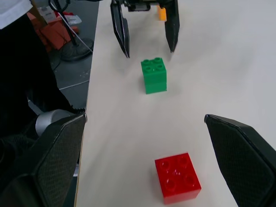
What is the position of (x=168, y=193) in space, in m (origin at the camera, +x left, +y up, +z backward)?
(-0.025, -0.069, -0.130)

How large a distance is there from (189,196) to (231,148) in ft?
0.281

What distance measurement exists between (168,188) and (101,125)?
0.119 meters

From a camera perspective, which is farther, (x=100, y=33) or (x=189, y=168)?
(x=100, y=33)

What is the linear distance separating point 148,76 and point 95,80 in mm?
103

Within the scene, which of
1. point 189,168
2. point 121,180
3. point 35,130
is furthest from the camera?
point 35,130

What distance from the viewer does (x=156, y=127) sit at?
20.6cm

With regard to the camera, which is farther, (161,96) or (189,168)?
(161,96)

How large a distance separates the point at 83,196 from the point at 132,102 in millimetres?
125

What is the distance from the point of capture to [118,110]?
0.761 ft

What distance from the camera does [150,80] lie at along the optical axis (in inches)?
8.78

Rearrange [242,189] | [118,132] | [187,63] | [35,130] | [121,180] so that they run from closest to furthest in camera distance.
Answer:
[242,189]
[121,180]
[118,132]
[187,63]
[35,130]

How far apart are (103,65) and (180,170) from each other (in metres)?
0.224

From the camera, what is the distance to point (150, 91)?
9.37 inches

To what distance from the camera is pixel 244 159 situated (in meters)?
0.067

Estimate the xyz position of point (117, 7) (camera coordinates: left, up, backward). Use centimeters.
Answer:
(2.6, 13.5, -24.1)

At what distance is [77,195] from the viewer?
0.168m

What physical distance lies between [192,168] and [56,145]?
11.1 centimetres

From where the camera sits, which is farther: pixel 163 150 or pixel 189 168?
pixel 163 150

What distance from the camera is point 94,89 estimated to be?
26.7 centimetres

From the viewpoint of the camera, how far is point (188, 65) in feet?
0.873

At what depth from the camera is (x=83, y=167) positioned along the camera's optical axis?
18.6 centimetres

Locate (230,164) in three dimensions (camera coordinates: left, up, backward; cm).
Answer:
(-4.2, -2.8, -7.6)
